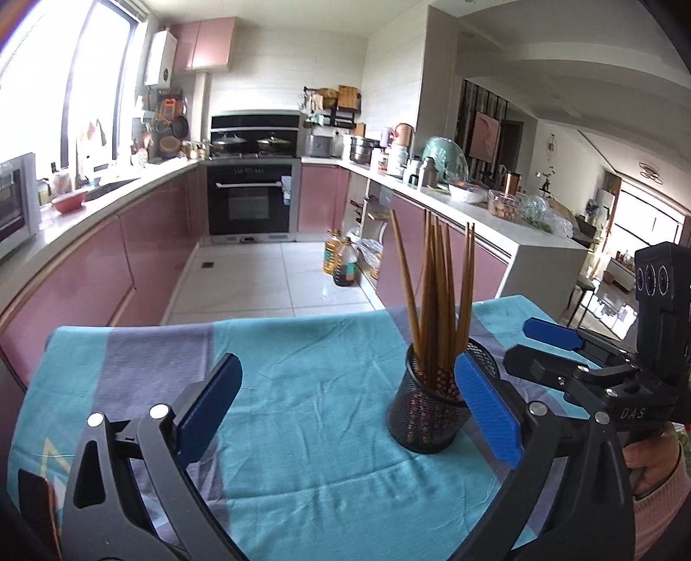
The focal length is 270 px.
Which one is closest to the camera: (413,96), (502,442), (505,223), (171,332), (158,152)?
(502,442)

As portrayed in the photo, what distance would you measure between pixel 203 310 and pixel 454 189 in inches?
58.51

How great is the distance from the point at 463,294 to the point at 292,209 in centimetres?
218.0

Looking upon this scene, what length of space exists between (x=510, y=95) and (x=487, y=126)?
71.4 centimetres

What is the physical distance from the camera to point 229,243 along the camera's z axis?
221.3cm

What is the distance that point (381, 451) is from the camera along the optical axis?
0.212 meters

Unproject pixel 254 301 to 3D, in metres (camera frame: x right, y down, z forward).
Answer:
(-0.578, 0.137, 1.575)

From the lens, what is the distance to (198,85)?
1727 millimetres

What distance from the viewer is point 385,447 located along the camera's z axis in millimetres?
217

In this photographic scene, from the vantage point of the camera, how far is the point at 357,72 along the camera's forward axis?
2158 millimetres

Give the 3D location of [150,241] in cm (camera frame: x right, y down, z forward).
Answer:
(-94.8, -18.3, 101.8)

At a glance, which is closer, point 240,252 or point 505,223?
point 505,223

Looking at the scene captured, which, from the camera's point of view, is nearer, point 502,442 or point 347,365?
point 502,442

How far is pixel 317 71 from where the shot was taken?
2.061 m

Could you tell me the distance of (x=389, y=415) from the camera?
24.1 centimetres

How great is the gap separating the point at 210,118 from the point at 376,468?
9.339ft

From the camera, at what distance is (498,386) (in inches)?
3.15
